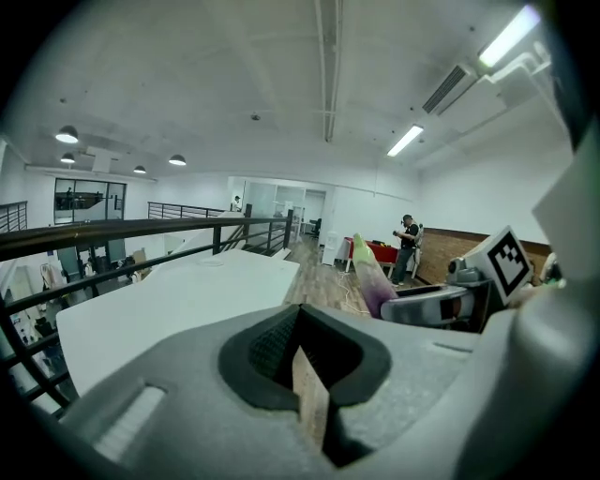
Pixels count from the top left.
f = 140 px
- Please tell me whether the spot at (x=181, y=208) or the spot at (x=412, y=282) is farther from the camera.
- The spot at (x=181, y=208).
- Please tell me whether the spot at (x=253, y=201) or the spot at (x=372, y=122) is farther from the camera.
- The spot at (x=253, y=201).
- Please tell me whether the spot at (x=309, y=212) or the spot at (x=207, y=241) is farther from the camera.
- The spot at (x=309, y=212).
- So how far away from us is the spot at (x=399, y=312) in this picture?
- Roughly 0.12 meters.
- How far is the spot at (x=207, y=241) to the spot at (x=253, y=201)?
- Roughly 3.86 meters.
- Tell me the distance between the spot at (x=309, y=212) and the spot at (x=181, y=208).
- Roughly 5.36 meters.
